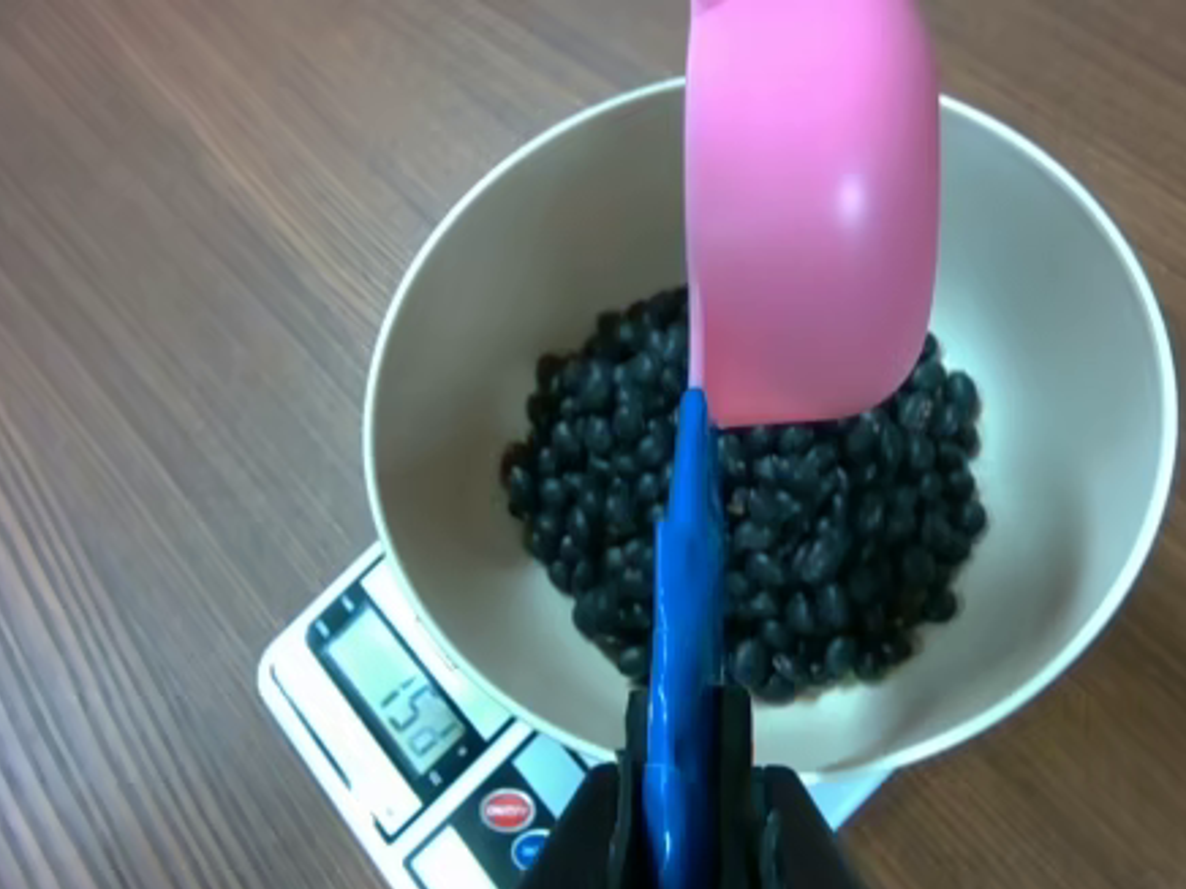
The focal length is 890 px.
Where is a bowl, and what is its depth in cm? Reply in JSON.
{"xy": [553, 246], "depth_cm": 23.2}
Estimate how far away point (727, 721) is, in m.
0.09
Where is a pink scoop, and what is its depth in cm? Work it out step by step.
Pixel: (811, 180)
Edges: (686, 213), (937, 213)
Apparent size = 937 - 686 = 251 px
Physical size ~ 3.4 cm
Distance = focal length * physical size / apparent size = 890 * 3.4 / 251 = 12.1 cm
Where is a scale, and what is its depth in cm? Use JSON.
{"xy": [450, 784], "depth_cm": 24.2}
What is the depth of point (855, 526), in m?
0.22
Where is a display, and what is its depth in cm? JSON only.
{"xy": [425, 729], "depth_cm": 24.9}
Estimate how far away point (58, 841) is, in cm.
26.9
